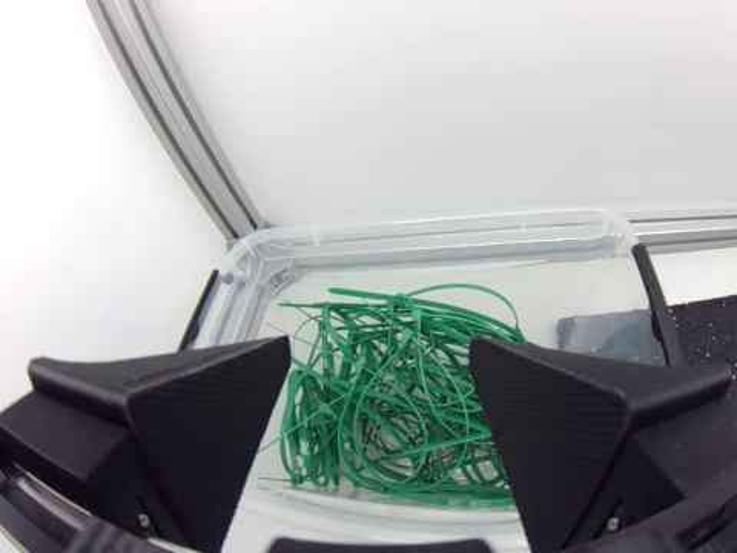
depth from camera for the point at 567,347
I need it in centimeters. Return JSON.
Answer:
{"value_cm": 29.7}
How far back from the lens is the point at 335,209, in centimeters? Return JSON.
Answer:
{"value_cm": 42.7}
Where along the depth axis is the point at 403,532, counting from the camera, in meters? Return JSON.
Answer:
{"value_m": 0.130}
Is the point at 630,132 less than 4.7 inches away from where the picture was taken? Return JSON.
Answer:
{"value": false}
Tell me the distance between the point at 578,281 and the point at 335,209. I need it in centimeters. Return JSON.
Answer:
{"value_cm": 30.7}
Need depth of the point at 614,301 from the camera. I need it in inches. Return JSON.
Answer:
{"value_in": 12.5}
